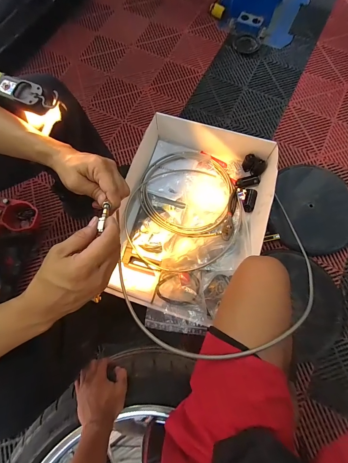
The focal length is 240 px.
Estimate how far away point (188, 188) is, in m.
0.87
